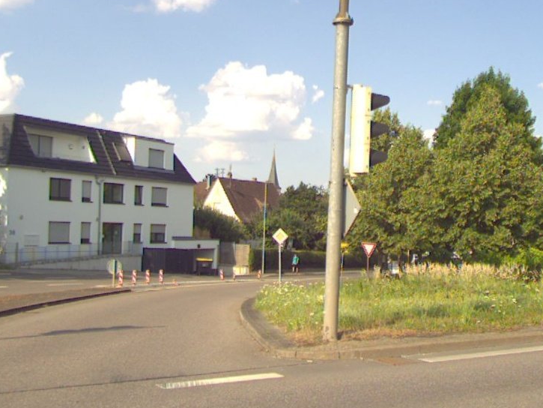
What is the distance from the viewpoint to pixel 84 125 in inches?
2222

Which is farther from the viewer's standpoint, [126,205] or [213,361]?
[126,205]

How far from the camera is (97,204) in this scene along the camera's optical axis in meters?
55.1

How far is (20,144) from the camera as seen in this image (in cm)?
4996

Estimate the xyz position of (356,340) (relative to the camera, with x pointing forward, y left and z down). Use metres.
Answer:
(9.64, -1.11, 1.72)

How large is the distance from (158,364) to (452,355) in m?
3.69

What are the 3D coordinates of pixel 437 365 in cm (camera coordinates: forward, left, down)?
(855, -193, 182)

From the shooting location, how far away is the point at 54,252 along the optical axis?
51.7 meters

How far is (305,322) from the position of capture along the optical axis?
1083 cm

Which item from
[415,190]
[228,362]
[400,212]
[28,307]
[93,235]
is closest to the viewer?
[228,362]

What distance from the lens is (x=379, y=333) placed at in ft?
33.1

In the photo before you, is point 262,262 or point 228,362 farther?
point 262,262

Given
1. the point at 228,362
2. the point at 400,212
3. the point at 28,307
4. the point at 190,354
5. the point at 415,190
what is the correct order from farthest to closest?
1. the point at 400,212
2. the point at 415,190
3. the point at 28,307
4. the point at 190,354
5. the point at 228,362

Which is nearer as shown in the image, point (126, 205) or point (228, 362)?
point (228, 362)

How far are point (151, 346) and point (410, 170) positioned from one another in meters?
31.3

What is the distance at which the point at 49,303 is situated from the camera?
21438 mm

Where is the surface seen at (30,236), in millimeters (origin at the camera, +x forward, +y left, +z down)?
(49696, 16018, 2128)

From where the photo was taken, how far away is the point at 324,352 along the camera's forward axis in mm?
9178

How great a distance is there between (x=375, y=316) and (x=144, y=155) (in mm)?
50041

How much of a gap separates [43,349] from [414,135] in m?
33.5

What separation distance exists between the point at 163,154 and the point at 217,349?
53.0 meters

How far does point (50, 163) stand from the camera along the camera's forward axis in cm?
5120

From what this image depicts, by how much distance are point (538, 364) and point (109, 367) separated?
4.96 meters
